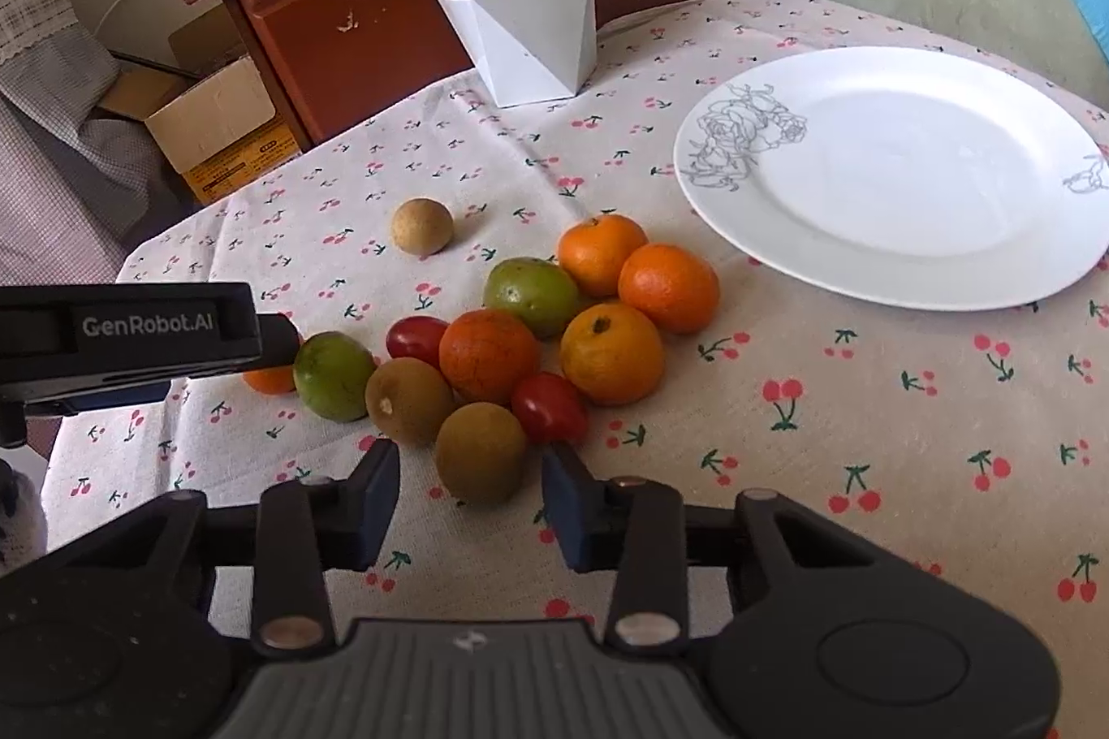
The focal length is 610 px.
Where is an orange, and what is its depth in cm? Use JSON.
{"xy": [614, 357], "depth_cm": 16.8}
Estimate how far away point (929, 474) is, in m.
0.122
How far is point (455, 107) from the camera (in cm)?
41.6
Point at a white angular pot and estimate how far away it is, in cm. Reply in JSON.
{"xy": [528, 35], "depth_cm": 33.7}
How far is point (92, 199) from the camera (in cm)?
48.5
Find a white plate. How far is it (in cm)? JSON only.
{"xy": [912, 178], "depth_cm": 19.3}
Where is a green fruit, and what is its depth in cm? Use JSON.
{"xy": [334, 369], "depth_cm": 20.2}
